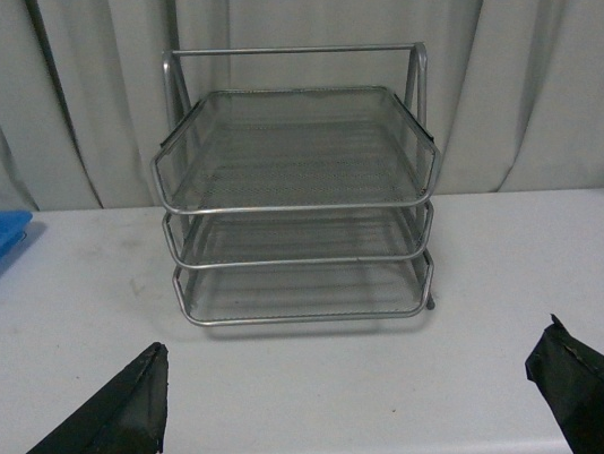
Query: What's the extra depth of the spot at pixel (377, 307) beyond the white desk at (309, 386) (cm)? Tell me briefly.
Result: Roughly 9.7 cm farther from the camera.
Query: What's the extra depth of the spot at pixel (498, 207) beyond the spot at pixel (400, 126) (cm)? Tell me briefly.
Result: Roughly 16.4 cm farther from the camera.
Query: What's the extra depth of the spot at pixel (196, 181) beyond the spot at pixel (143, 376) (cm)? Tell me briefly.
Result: Roughly 41.4 cm farther from the camera.
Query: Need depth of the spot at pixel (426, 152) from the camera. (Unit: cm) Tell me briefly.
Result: Maybe 42.0 cm.
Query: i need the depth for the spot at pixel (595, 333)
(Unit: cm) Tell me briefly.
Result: Approximately 48.1 cm.
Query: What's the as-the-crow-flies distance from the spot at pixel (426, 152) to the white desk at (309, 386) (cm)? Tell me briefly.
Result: My estimate is 24.7 cm.
